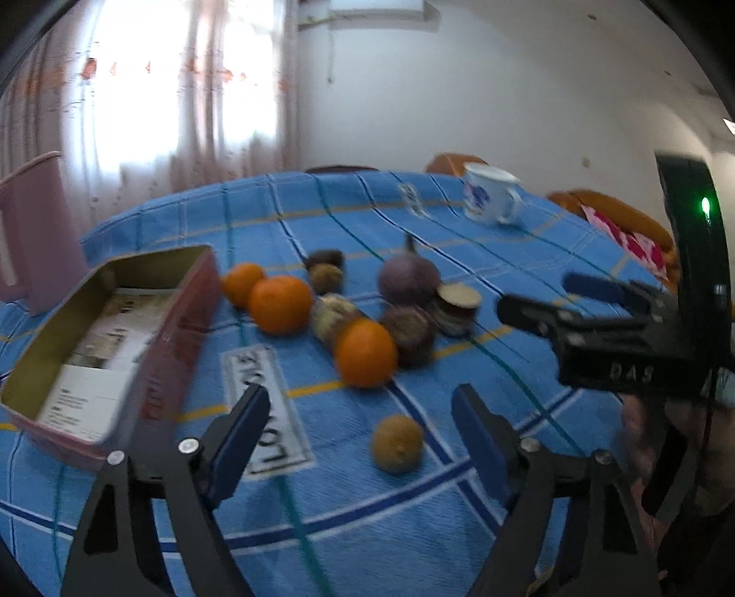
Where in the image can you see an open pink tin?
(110, 340)

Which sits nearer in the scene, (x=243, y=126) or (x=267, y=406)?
(x=267, y=406)

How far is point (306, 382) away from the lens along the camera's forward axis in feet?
0.539

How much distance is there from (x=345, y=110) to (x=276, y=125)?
2.229 ft

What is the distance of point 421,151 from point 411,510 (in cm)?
263.9

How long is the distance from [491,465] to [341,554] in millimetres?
75

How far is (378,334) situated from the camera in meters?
0.158

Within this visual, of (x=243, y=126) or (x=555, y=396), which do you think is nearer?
(x=555, y=396)

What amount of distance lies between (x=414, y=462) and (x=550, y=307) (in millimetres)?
99

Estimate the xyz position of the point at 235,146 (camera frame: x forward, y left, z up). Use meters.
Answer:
(1.424, 0.786, 1.065)

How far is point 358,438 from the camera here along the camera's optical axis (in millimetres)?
135

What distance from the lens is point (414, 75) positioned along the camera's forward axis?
1.755 metres

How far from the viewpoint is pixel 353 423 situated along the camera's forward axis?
0.142 m

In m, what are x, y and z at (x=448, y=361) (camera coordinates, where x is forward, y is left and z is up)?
(0.181, -0.060, -0.032)

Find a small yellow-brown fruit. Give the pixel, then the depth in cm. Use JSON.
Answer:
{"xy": [397, 443], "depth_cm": 11.4}

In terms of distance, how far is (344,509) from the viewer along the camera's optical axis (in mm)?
104

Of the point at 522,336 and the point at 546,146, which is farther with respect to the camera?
the point at 546,146

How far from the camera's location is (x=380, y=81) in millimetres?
1834

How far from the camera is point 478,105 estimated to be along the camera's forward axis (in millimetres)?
1817
